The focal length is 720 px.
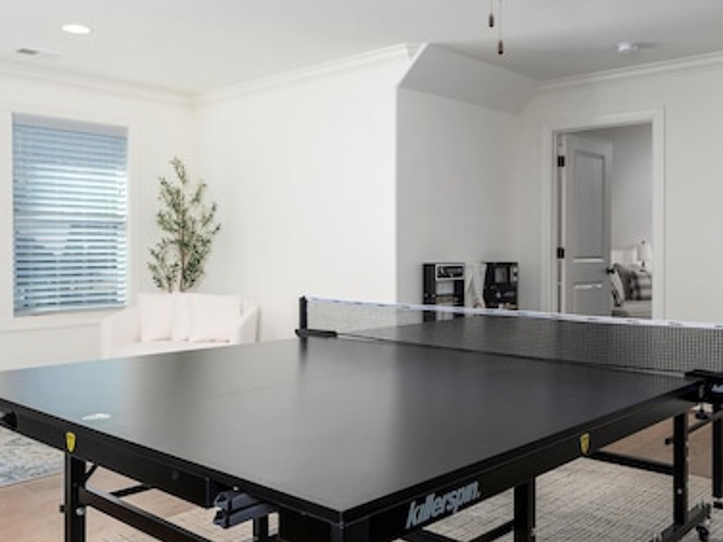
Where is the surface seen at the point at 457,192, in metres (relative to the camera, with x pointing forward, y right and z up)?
(5.33, 0.72, 0.59)

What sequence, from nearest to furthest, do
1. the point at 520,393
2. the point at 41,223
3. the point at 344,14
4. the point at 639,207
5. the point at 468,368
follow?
the point at 520,393 < the point at 468,368 < the point at 344,14 < the point at 41,223 < the point at 639,207

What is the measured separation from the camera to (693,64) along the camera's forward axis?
478 cm

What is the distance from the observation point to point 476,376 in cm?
203

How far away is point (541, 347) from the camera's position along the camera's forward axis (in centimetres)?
252

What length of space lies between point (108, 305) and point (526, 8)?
4.02 metres

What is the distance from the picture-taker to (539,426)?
1.46 m

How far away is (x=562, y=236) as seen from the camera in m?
5.77

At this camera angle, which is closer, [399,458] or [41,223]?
[399,458]

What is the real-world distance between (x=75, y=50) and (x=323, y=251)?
6.98ft

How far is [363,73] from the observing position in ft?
16.4

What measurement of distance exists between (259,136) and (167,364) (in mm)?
3690

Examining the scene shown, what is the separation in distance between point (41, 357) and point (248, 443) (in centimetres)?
468

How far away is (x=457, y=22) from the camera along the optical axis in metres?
4.13

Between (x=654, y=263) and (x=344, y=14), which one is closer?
(x=344, y=14)

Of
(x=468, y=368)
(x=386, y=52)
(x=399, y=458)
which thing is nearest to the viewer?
(x=399, y=458)

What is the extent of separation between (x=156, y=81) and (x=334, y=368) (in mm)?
4290

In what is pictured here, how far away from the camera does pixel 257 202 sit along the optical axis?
5815 millimetres

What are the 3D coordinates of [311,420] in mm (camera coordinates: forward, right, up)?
(1571, -105, -323)

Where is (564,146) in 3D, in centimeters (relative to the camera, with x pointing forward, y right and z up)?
(573, 167, 102)

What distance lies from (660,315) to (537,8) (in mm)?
2425

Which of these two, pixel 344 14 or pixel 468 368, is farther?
pixel 344 14

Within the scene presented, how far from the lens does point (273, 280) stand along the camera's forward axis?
18.8 feet
